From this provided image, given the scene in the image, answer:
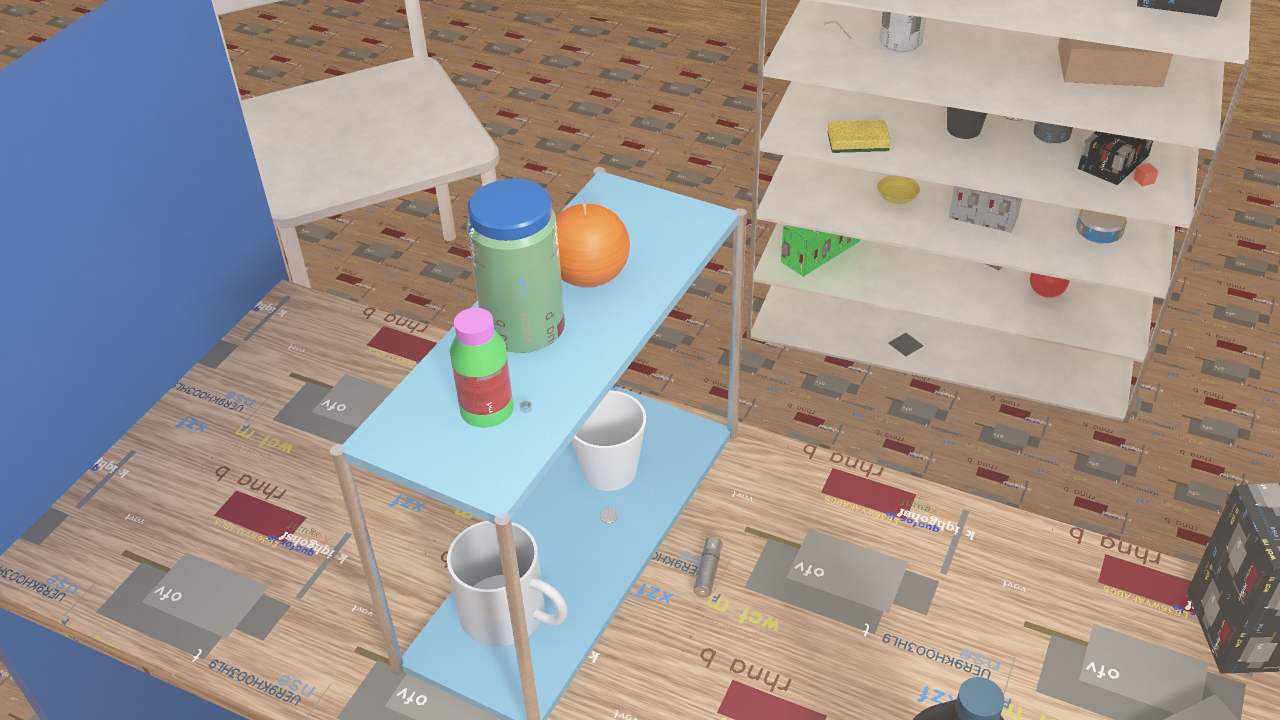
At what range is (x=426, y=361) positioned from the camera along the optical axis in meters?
1.10

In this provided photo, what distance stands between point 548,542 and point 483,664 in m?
0.16

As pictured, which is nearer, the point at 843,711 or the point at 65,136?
the point at 843,711

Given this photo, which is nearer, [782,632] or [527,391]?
[527,391]

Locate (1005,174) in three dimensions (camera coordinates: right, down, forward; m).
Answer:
(0.643, -0.326, 2.259)

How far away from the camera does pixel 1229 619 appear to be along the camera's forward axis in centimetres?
119.7

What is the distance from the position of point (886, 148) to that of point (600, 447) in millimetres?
1197

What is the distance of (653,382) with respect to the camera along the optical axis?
2576 mm

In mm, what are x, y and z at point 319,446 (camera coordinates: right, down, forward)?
(-366, 99, 1466)

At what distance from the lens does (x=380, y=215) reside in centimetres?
300.1

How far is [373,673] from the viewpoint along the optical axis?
49.06 inches

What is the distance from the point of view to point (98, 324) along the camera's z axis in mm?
1400

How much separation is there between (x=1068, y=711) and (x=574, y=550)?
504mm

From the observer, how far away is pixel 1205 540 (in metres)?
2.25

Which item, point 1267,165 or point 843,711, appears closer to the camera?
point 843,711

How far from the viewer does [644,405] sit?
58.44 inches

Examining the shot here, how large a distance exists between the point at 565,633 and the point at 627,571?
0.313 feet
